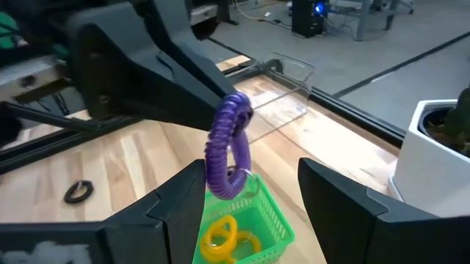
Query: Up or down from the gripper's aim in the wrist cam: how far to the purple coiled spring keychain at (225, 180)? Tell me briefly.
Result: About 0.2 cm down.
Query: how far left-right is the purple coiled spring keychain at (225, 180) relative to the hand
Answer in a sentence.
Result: My estimate is 1.4 cm left.
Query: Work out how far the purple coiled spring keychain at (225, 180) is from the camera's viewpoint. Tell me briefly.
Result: Roughly 10.6 cm from the viewpoint.
